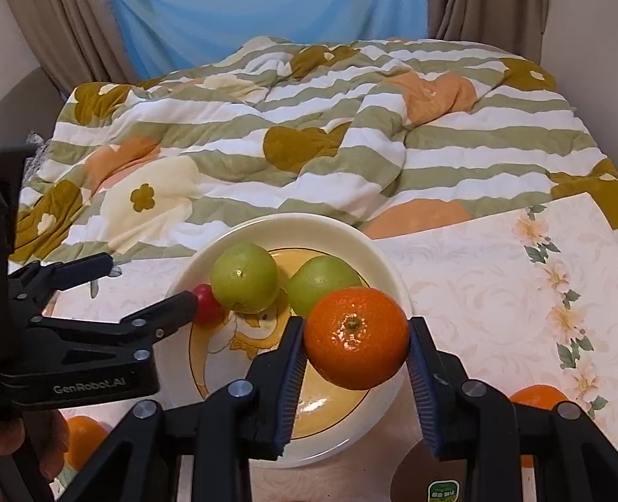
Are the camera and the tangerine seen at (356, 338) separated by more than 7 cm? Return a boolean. true
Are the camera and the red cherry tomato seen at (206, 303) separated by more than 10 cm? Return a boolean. true
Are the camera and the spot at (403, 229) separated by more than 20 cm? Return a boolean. true
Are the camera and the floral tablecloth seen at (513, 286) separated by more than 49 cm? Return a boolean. false
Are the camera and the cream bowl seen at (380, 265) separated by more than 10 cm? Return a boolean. true
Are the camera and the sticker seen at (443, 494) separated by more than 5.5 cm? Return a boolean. true
